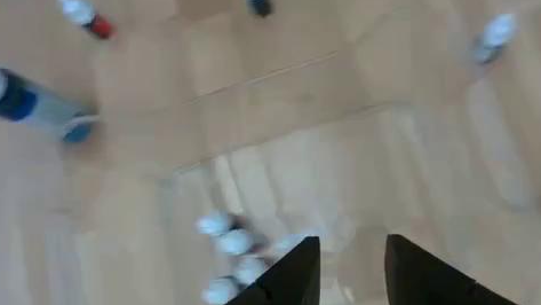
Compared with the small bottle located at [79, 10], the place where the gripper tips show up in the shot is lower.
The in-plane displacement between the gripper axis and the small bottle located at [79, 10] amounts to 22.9 centimeters left and 9.1 centimeters up.
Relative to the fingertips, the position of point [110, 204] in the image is higher.
